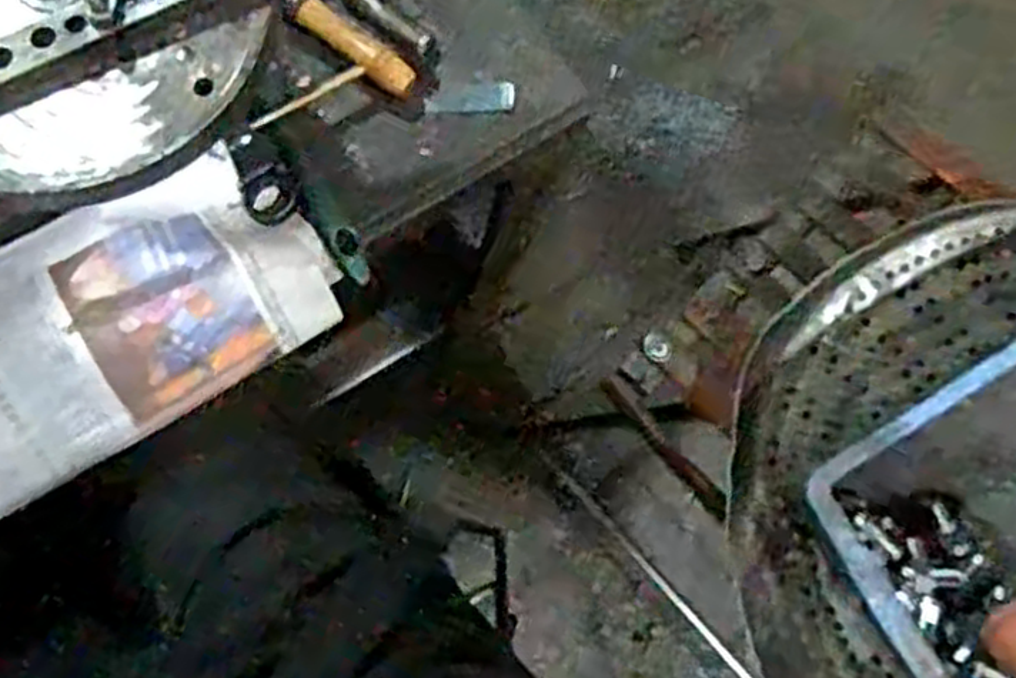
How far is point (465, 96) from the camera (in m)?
0.548
